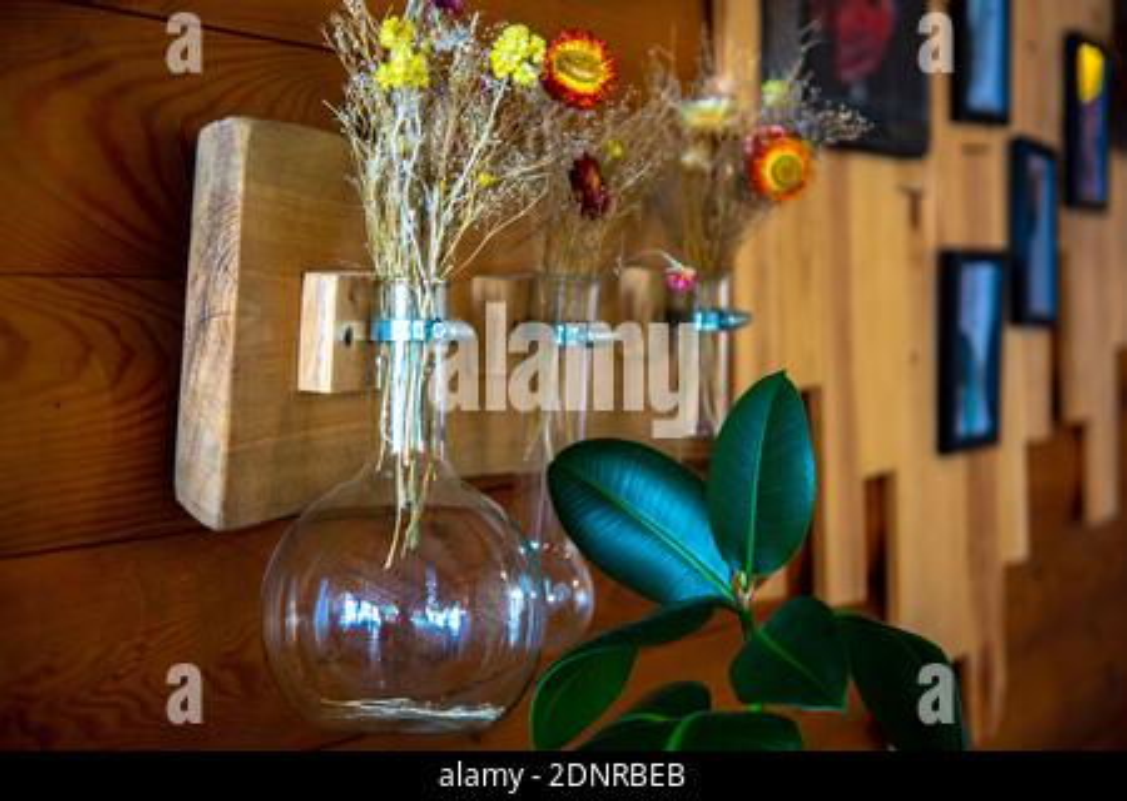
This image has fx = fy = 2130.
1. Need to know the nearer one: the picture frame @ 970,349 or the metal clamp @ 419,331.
The metal clamp
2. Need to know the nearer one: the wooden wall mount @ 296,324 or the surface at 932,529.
The wooden wall mount @ 296,324
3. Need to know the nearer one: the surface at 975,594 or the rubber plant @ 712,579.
The rubber plant @ 712,579
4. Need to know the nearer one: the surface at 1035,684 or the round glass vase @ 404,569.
The round glass vase @ 404,569
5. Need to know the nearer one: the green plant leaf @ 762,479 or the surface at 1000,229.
The green plant leaf @ 762,479
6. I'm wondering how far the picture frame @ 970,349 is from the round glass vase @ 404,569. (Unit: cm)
~92 centimetres
